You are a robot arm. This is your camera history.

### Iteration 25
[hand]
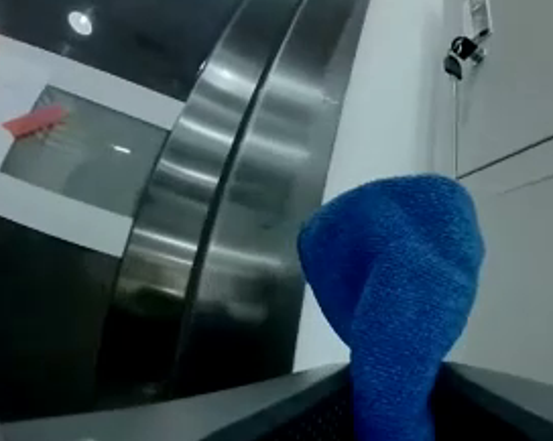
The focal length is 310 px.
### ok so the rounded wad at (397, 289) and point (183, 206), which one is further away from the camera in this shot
Point (183, 206)

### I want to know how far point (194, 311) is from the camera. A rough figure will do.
8 in

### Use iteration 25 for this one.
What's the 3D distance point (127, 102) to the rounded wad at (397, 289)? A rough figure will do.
20 in

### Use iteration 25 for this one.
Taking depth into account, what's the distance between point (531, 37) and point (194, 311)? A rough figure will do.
14 in


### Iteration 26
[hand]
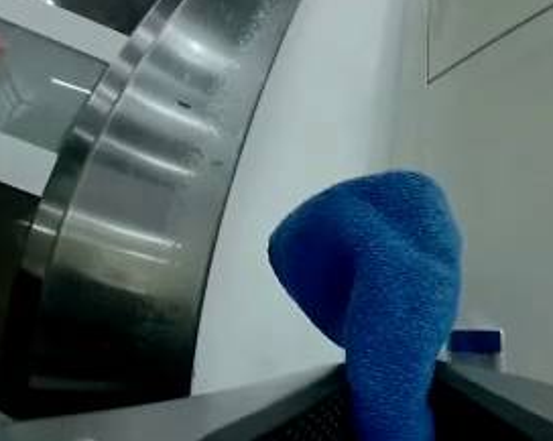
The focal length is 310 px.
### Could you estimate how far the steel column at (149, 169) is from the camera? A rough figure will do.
7 in

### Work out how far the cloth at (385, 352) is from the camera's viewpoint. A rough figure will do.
3 in

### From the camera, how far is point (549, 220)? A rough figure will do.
4 in

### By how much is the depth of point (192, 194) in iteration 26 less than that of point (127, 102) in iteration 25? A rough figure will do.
12 in


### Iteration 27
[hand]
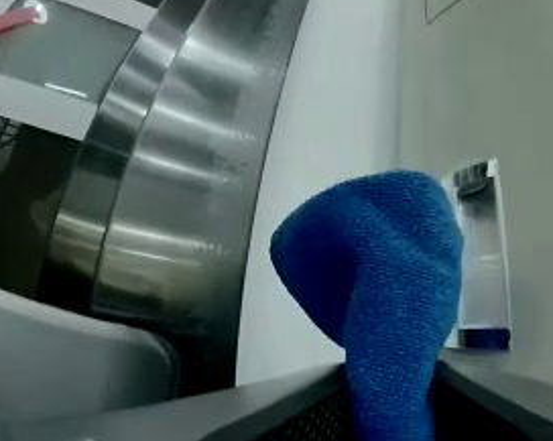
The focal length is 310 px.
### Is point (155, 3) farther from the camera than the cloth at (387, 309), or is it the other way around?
Point (155, 3)

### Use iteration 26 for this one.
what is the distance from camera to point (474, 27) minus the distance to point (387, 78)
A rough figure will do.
-4 in

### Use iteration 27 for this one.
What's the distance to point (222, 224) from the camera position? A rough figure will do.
7 in

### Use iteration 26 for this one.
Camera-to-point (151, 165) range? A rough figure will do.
7 in

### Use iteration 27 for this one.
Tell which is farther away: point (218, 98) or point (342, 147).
Point (342, 147)

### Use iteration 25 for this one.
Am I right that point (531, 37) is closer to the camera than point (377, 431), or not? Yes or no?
No

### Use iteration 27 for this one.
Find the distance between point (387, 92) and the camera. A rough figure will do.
11 in

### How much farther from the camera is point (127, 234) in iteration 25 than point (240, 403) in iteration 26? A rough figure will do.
14 in

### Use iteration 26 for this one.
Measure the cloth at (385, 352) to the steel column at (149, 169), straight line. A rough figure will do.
6 in

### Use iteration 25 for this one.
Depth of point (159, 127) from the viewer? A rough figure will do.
19 in

